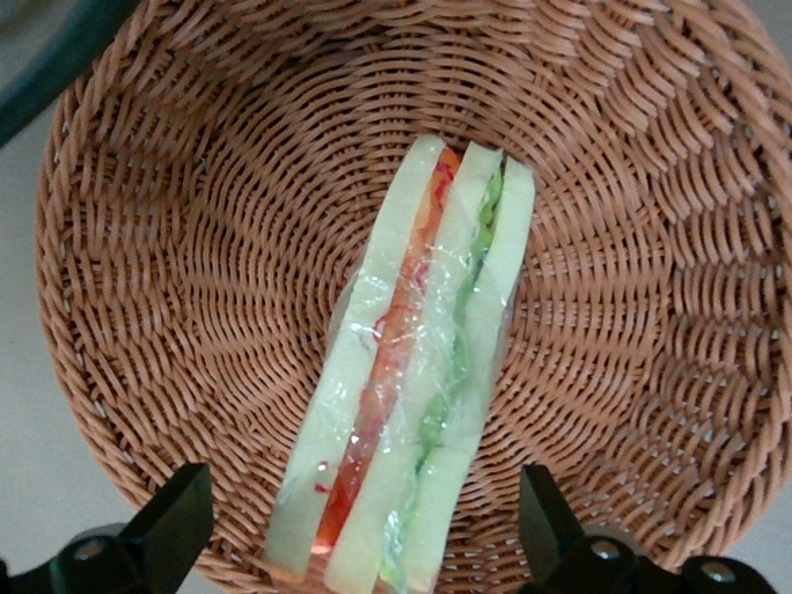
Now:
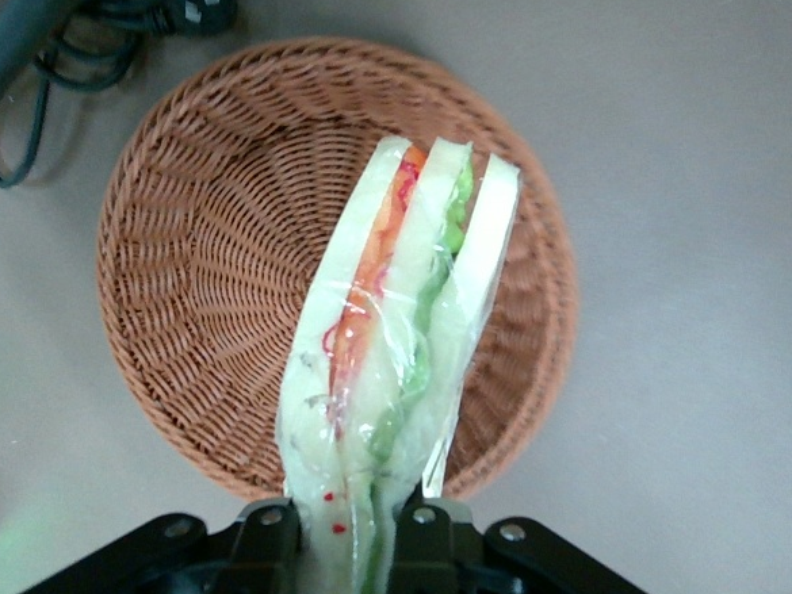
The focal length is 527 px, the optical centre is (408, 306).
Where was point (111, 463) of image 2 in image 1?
[21, 457]
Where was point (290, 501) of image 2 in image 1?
on the gripper
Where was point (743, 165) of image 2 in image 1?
out of view
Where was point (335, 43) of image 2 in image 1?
out of view
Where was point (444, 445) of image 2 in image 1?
moved
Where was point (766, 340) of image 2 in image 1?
out of view
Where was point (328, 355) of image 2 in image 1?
moved
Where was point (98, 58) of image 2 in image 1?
out of view
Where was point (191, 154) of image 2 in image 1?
[229, 35]
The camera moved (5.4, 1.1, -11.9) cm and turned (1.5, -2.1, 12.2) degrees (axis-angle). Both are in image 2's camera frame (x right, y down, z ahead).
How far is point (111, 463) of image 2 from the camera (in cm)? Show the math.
In image 1: (21, 457)
Lens distortion: small
Without the rotation = (21, 457) rotated by (-1.5, 2.1, -12.2) degrees = (87, 544)
Shift in y = 544 - 463 = 81 px
Pixels from centre = 544 - 306 = 238 px
Depth = (focal length * move down - pixels from centre * move ahead) / shift = (527 * 1.1 - 238 * (-11.9)) / 81 = (579.7 - (-2832.2)) / 81 = 3411.9 / 81 = 42.1 cm
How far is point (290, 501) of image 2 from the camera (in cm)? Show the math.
In image 1: it moves with the camera, so can't triangulate
Depth by eye: about 12.2 cm
